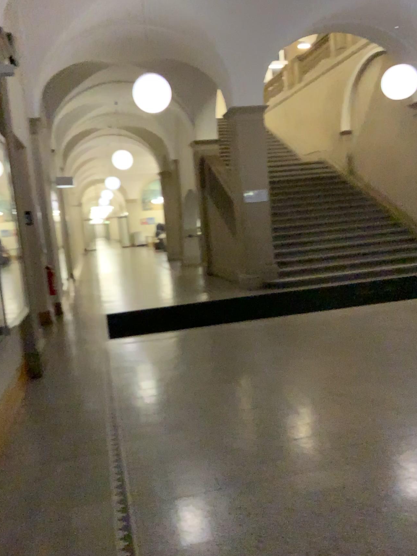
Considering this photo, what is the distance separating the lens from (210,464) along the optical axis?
2.92 m

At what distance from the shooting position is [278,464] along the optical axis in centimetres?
287

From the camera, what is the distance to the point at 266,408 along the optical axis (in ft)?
12.2

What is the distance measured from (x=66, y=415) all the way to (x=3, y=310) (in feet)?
3.02

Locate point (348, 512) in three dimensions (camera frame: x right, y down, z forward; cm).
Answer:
(63, 106, 236)

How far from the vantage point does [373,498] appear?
247cm

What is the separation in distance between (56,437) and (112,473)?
751 mm

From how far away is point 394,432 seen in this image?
3.15 metres

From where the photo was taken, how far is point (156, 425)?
3549 millimetres

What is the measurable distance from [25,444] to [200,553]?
170 cm

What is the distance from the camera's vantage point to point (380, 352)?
191 inches

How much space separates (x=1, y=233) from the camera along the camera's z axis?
355cm

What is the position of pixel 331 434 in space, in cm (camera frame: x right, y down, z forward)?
(75, 96, 318)

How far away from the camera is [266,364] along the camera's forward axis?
4.94 m

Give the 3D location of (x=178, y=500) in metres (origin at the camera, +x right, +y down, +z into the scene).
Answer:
(-0.15, 1.10, 2.57)
